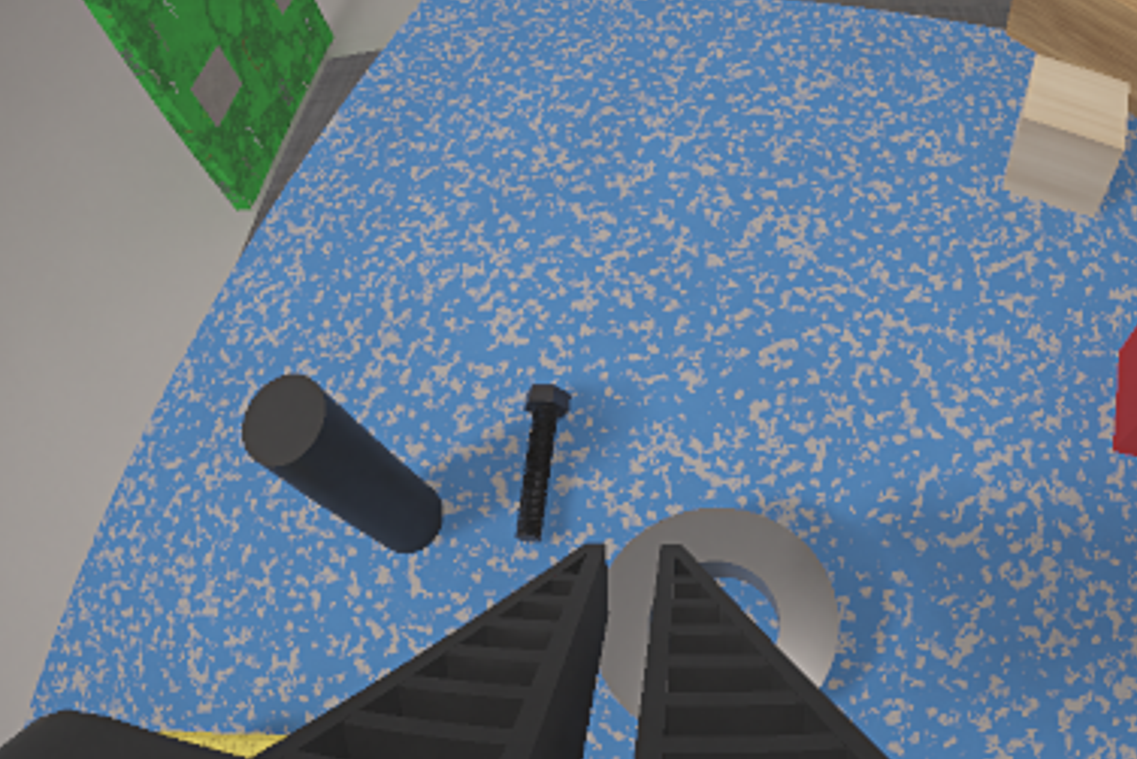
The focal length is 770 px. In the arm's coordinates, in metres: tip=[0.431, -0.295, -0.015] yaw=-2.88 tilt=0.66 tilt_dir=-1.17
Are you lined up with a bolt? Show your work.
Bolt: at (539, 458)
Spot straight below the gripper: (679, 634)
Error right in the image ~ -0.039 m
Error up in the image ~ 0.049 m
Image right, in the arm's axes = (cos(yaw), sin(yaw)) = (cos(-2.88), sin(-2.88)) = (-0.966, -0.259)
Image up, in the arm's axes = (-sin(yaw), cos(yaw)) = (0.259, -0.966)
Move = error right * image right + error up * image up = -0.039 * (-0.966, -0.259) + 0.049 * (0.259, -0.966) = (0.050, -0.037) m
New position = tip + move = (0.431, -0.295) + (0.050, -0.037) = (0.481, -0.332) m
Distance to move = sqrt(0.050**2 + (-0.037)**2) = 0.062 m
Lined up (within 0.02 m)? 0.062 >= 0.02, so no
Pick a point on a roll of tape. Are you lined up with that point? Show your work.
Roll of tape: at (721, 554)
Spot straight below the gripper: (679, 634)
Error right in the image ~ 0.013 m
Error up in the image ~ 0.017 m
Image right, in the arm's axes = (cos(yaw), sin(yaw)) = (cos(-2.88), sin(-2.88)) = (-0.966, -0.259)
Image up, in the arm's axes = (-sin(yaw), cos(yaw)) = (0.259, -0.966)
Move = error right * image right + error up * image up = 0.013 * (-0.966, -0.259) + 0.017 * (0.259, -0.966) = (-0.008, -0.020) m
New position = tip + move = (0.431, -0.295) + (-0.008, -0.020) = (0.423, -0.315) m
Distance to move = sqrt((-0.008)**2 + (-0.020)**2) = 0.022 m
Lined up (within 0.02 m)? 0.022 >= 0.02, so no
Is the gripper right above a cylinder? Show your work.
Cylinder: at (340, 464)
Spot straight below the gripper: (679, 634)
Error right in the image ~ -0.073 m
Error up in the image ~ 0.027 m
Image right, in the arm's axes = (cos(yaw), sin(yaw)) = (cos(-2.88), sin(-2.88)) = (-0.966, -0.259)
Image up, in the arm's axes = (-sin(yaw), cos(yaw)) = (0.259, -0.966)
Move = error right * image right + error up * image up = -0.073 * (-0.966, -0.259) + 0.027 * (0.259, -0.966) = (0.078, -0.007) m
New position = tip + move = (0.431, -0.295) + (0.078, -0.007) = (0.509, -0.302) m
Distance to move = sqrt(0.078**2 + (-0.007)**2) = 0.078 m
Lined up (within 0.02 m)? 0.078 >= 0.02, so no
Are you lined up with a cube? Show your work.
Cube: at (1068, 137)
Spot straight below the gripper: (679, 634)
Error right in the image ~ 0.132 m
Error up in the image ~ 0.140 m
Image right, in the arm's axes = (cos(yaw), sin(yaw)) = (cos(-2.88), sin(-2.88)) = (-0.966, -0.259)
Image up, in the arm's axes = (-sin(yaw), cos(yaw)) = (0.259, -0.966)
Move = error right * image right + error up * image up = 0.132 * (-0.966, -0.259) + 0.140 * (0.259, -0.966) = (-0.091, -0.169) m
New position = tip + move = (0.431, -0.295) + (-0.091, -0.169) = (0.340, -0.464) m
Distance to move = sqrt((-0.091)**2 + (-0.169)**2) = 0.192 m
Lined up (within 0.02 m)? 0.192 >= 0.02, so no
